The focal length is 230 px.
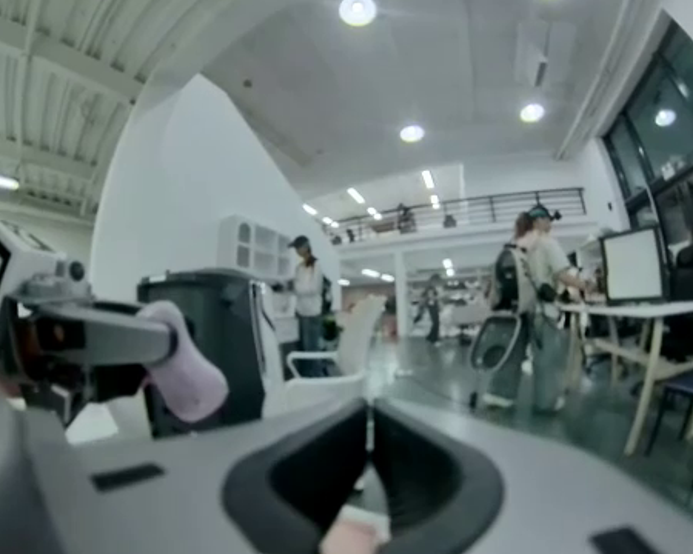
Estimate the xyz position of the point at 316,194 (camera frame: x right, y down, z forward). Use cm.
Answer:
(-103.1, -276.2, 754.4)

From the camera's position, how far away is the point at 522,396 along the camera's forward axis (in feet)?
4.873

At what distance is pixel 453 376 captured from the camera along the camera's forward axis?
232.4 centimetres

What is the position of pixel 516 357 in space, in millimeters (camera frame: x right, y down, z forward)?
(1200, 575, 1325)

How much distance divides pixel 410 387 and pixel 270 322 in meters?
1.622

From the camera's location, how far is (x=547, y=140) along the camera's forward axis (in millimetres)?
4519

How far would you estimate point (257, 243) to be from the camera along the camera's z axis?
2.708 meters

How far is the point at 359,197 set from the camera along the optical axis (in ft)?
26.393

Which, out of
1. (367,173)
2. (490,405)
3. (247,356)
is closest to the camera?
(247,356)

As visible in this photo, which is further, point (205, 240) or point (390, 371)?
point (390, 371)

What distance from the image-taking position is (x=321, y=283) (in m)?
2.532

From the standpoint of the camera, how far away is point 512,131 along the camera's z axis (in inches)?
187.49

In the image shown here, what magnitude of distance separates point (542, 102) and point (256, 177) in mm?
6473

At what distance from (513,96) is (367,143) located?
4124 millimetres

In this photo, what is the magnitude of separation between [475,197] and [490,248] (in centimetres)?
145.2

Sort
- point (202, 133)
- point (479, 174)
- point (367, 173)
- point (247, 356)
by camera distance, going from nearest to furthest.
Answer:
1. point (247, 356)
2. point (202, 133)
3. point (479, 174)
4. point (367, 173)

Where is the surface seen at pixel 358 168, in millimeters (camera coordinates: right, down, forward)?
(319, -3434, 6927)

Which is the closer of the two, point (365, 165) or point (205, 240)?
point (205, 240)

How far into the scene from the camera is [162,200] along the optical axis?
1.836 m

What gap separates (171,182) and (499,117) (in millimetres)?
6960

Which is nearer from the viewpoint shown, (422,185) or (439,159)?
(439,159)

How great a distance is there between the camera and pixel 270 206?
129.63 inches

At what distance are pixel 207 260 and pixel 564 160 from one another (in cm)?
808.1
